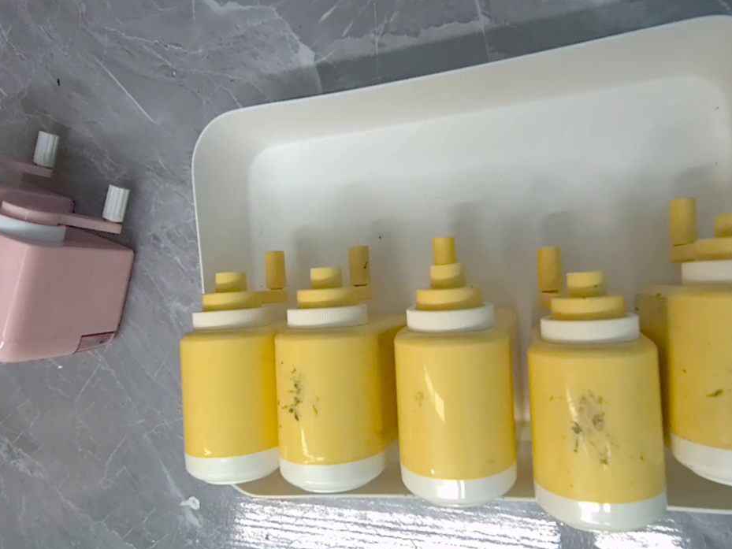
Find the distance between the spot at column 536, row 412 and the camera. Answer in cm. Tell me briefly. The camera is separated from the spot at column 536, row 412 by 19.4 cm.
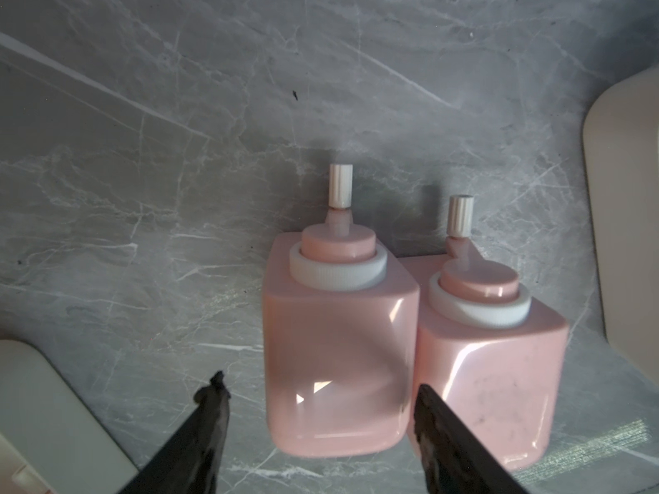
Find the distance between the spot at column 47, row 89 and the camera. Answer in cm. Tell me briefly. The camera is separated from the spot at column 47, row 89 by 12.8 cm.
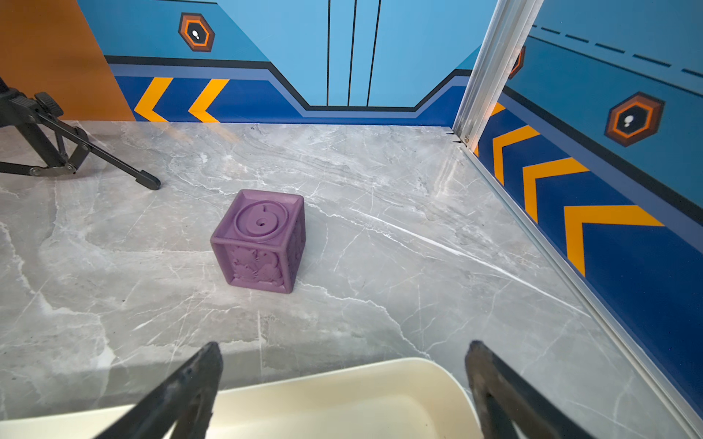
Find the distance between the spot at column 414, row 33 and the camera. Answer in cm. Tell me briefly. The camera is separated from the spot at column 414, row 33 by 37.9 cm.
